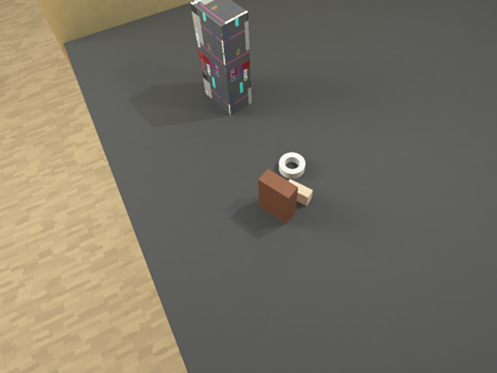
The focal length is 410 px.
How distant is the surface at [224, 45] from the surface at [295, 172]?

286 millimetres

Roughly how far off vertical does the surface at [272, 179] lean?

90 deg

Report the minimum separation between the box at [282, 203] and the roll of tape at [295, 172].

59 millimetres

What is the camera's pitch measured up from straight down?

33 deg

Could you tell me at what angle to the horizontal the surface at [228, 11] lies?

0 deg

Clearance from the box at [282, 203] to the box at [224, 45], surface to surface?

234 millimetres

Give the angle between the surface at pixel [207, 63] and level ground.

90 deg

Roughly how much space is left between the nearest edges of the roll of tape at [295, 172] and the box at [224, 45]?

175 millimetres

